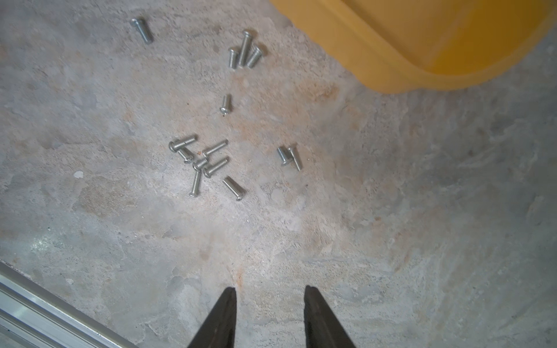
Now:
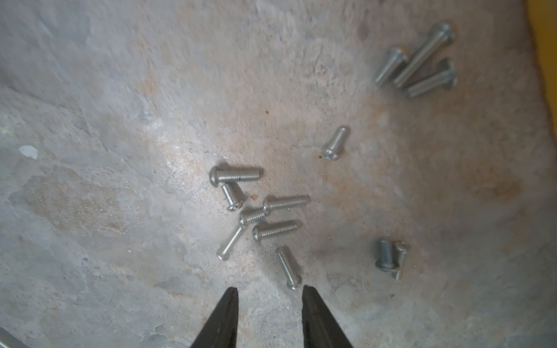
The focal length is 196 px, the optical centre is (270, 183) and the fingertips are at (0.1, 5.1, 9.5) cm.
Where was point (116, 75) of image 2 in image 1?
[112, 116]
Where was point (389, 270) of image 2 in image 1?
[287, 163]
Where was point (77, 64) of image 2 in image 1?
[94, 118]
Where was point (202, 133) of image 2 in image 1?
[160, 128]
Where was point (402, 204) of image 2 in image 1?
[280, 123]
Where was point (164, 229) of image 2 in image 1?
[157, 193]
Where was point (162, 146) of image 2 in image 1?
[143, 144]
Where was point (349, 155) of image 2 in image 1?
[238, 108]
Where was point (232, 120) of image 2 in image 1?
[173, 115]
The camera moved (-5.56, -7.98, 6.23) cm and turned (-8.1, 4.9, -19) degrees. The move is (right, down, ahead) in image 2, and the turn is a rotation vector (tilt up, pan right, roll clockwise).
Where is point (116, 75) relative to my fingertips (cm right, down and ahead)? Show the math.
In image 1: (112, 116)
Lens distortion: small
Corrected for the turn = (112, 116) rotated by (8.1, -4.9, 19) degrees = (109, 17)
Parallax in y = 17 - 75 = -58 px
Pixels from centre = 17 - 183 = -166 px
Depth = (focal length * move down - pixels from centre * move ahead) / parallax = (196 * (-7.98) - (-166) * 6.23) / (-58) = (-1564.08 - (-1034.18)) / (-58) = -529.9 / (-58) = 9.1 cm
Right of the camera: about -7.2 cm
Down from the camera: about -4.8 cm
From the fingertips = (right, down, depth) - fingertips = (-7.2, -4.8, 9.1) - (0.1, 5.1, 9.5) = (-7.3, -9.9, -0.4) cm
Would the fingertips close on that exact spot? no
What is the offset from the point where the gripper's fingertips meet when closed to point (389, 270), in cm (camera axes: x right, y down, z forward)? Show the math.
In image 1: (287, 163)
Lens distortion: small
Corrected for the turn = (287, 163) rotated by (8.1, -4.9, 19) degrees = (281, 139)
Parallax in y = 139 - 270 = -131 px
Pixels from centre = 139 - 183 = -44 px
Depth = (focal length * move down - pixels from centre * move ahead) / parallax = (196 * (-7.98) - (-44) * 6.23) / (-131) = (-1564.08 - (-274.12)) / (-131) = -1289.96 / (-131) = 9.8 cm
Right of the camera: about 6.0 cm
Down from the camera: about 4.0 cm
From the fingertips = (right, down, depth) - fingertips = (6.0, 4.0, 9.8) - (0.1, 5.1, 9.5) = (5.9, -1.1, 0.3) cm
Would the fingertips close on that exact spot? no
